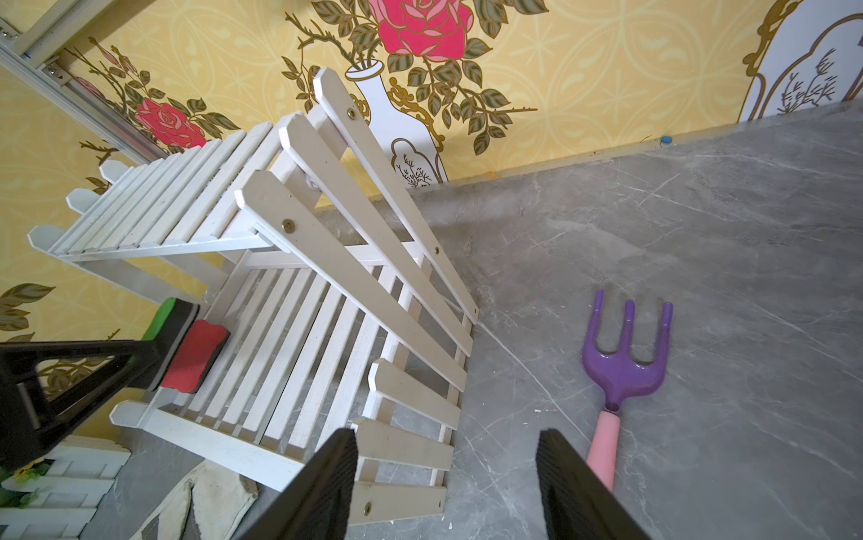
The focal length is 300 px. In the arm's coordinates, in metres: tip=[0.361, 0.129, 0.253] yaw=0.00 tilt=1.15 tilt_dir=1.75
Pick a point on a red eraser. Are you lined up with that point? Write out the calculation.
Red eraser: pixel (194, 357)
Going straight down, the gripper lands at: (541, 494)
Offset right in the image: about -0.324 m
Offset up in the image: about 0.108 m
Image right, in the arm's axes = (cos(yaw), sin(yaw)) = (cos(0.00), sin(0.00)) = (1.000, 0.000)
Image up, in the arm's axes = (-sin(yaw), cos(yaw)) = (0.000, 1.000)
Move = offset right * image right + offset up * image up = -0.324 * (1.000, 0.000) + 0.108 * (0.000, 1.000) = (-0.324, 0.108) m
Target = tip + move = (0.361, 0.129) + (-0.324, 0.108) = (0.037, 0.237) m
Length of the move = sqrt((-0.324)^2 + 0.108^2) = 0.342 m
Lined up (within 0.02 m)? 0.342 >= 0.02, so no
